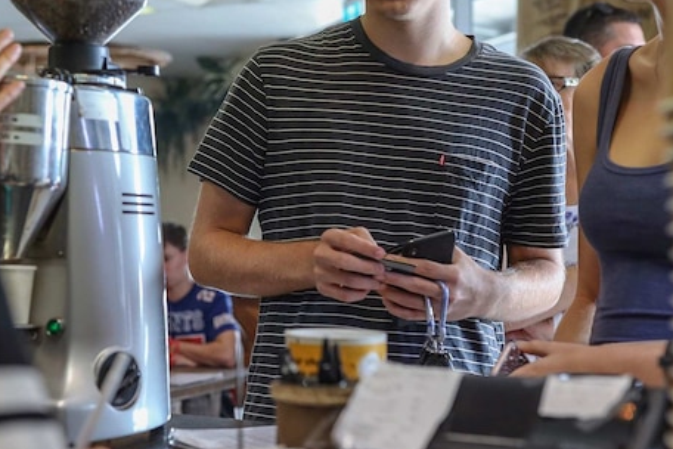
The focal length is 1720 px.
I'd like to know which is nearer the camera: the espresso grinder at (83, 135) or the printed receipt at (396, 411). the printed receipt
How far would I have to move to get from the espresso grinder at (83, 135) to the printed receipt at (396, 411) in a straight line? ~523 millimetres
